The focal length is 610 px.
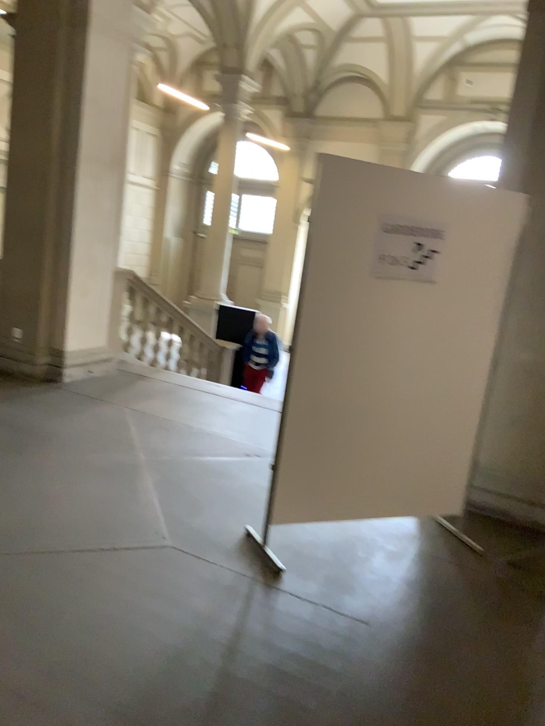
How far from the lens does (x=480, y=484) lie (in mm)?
3941

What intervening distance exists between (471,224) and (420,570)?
5.81 ft

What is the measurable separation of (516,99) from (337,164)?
1796mm

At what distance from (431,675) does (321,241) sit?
6.08 feet

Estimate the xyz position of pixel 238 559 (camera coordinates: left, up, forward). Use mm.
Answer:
(171, -958, 2934)

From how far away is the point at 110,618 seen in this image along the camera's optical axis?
2365 millimetres

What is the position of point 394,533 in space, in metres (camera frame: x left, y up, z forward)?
(-0.68, -0.97, 3.42)

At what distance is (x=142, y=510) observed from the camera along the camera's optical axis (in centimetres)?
330

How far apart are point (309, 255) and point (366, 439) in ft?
3.29

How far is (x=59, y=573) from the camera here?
262 cm

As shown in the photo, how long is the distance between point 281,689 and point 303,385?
4.28ft

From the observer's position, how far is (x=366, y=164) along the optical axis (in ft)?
9.20

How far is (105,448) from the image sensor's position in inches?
163

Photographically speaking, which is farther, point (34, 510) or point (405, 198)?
point (34, 510)

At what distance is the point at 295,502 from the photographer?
10.0 feet

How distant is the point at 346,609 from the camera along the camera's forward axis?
2643mm

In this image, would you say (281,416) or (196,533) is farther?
(196,533)

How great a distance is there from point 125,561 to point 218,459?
1.52 metres

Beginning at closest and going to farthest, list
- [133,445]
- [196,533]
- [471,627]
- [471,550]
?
[471,627] < [196,533] < [471,550] < [133,445]

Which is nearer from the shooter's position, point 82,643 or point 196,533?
point 82,643

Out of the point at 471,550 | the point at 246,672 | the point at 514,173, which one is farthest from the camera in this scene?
the point at 514,173

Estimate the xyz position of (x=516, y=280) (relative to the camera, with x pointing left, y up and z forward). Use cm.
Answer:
(-147, 49, 367)

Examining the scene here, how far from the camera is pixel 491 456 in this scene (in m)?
3.93
